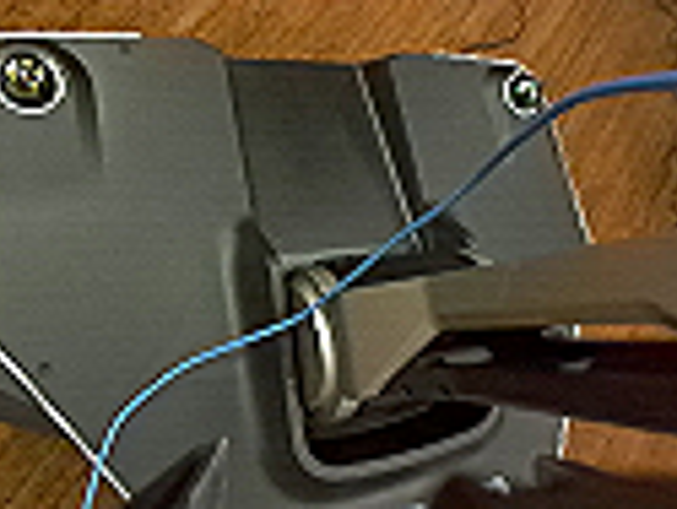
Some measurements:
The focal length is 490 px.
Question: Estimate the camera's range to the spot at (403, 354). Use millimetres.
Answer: I'd say 303 mm.

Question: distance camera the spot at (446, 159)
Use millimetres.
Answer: Maybe 555 mm.

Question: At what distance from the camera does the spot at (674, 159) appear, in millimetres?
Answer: Its depth is about 1199 mm.

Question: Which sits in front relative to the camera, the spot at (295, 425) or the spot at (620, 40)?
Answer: The spot at (295, 425) is closer.

